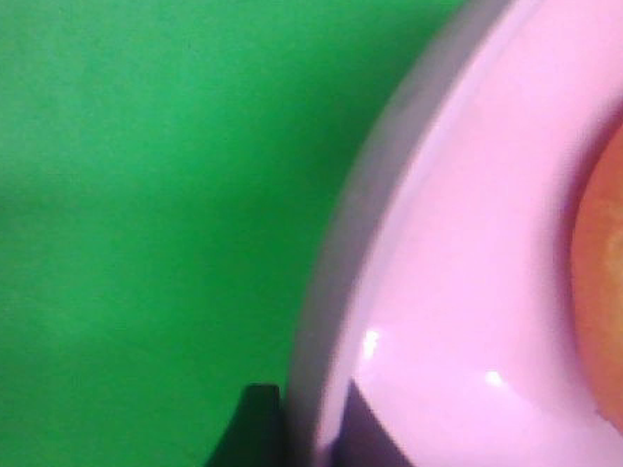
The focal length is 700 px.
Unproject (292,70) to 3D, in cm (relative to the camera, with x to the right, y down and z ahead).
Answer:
(-0.6, -4.8, 20.8)

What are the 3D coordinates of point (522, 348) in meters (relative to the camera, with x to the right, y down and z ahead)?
(0.042, 0.023, 0.140)

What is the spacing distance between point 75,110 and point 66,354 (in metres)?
0.067

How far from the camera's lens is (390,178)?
9.1 cm

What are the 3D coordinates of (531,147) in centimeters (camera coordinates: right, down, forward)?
(3.9, -1.5, 12.8)

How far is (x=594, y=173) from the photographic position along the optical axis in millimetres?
138

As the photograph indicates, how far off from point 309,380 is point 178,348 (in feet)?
0.389

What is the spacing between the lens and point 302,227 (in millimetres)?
220

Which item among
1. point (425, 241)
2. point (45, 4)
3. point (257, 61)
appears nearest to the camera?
point (425, 241)

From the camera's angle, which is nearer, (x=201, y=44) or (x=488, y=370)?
(x=488, y=370)

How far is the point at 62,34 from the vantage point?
176 millimetres

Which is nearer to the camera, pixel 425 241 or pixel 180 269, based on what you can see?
pixel 425 241

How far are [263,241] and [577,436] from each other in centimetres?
10.4

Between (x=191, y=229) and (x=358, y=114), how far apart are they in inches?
2.51

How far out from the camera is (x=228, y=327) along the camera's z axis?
0.214 meters

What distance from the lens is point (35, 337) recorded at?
0.187 m

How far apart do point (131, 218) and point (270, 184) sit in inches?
1.70

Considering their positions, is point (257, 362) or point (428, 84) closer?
point (428, 84)

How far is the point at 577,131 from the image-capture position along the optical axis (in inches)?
5.24

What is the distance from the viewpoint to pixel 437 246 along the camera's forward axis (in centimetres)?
12.3

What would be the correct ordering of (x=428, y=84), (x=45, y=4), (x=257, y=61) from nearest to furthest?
1. (x=428, y=84)
2. (x=45, y=4)
3. (x=257, y=61)

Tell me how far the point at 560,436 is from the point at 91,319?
123mm

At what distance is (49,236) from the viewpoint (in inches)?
7.23
